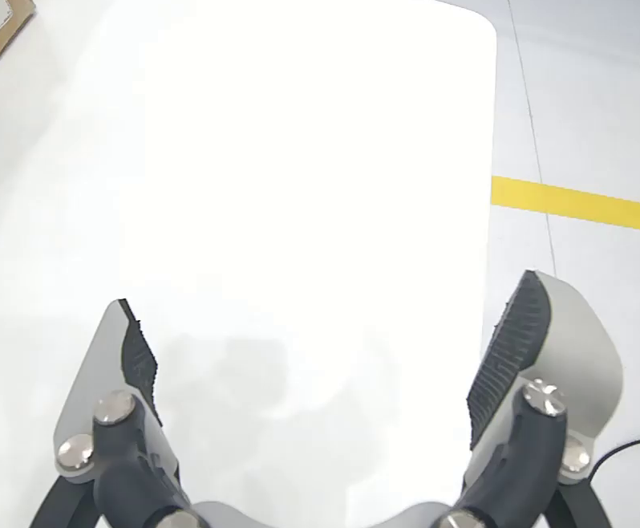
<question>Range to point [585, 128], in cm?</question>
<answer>116.4 cm</answer>
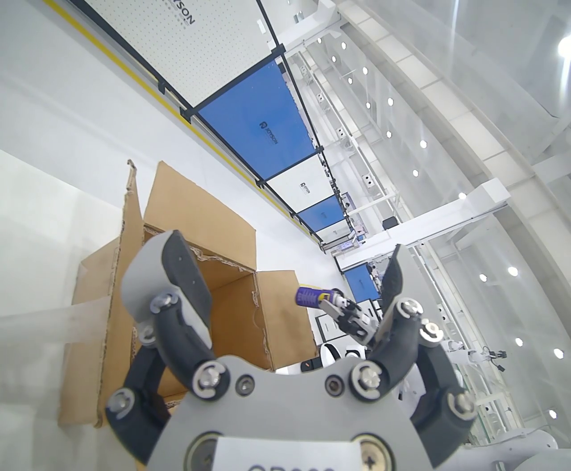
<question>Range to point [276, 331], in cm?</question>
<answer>49.3 cm</answer>
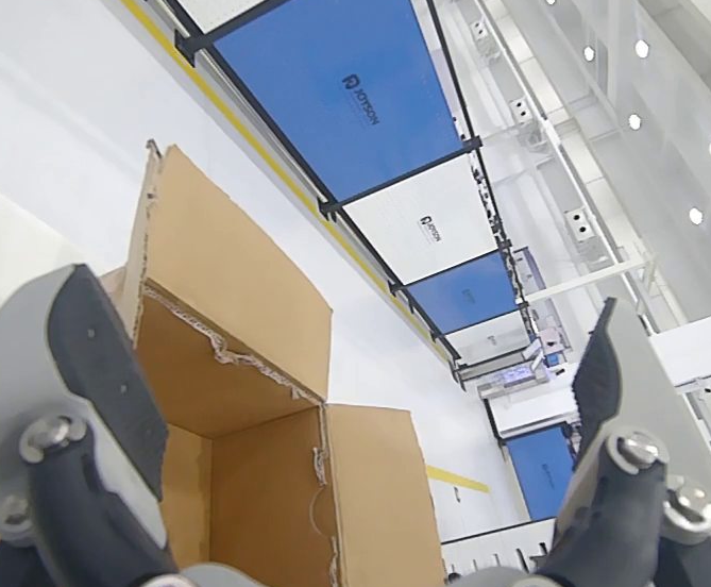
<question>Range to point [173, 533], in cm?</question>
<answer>51.1 cm</answer>
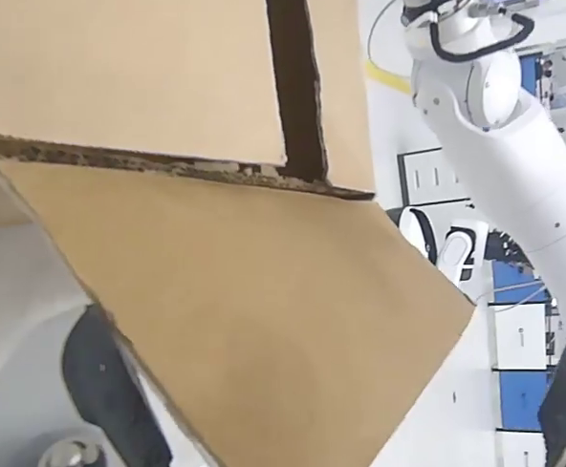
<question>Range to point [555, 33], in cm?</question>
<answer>499.6 cm</answer>
